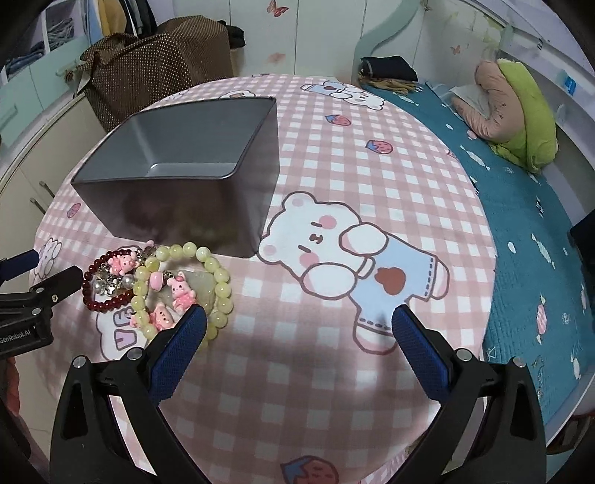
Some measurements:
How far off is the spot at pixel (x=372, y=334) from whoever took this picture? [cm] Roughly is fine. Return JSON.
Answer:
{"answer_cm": 12}
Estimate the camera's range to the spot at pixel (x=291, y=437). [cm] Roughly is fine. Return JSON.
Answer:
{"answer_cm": 9}
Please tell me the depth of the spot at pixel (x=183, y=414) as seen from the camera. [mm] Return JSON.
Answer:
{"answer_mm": 92}
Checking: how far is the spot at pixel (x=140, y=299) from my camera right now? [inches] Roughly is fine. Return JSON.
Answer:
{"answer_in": 4}
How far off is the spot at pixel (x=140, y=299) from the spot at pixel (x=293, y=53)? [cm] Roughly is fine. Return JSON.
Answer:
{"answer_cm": 153}
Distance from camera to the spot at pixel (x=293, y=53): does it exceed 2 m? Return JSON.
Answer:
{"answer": false}
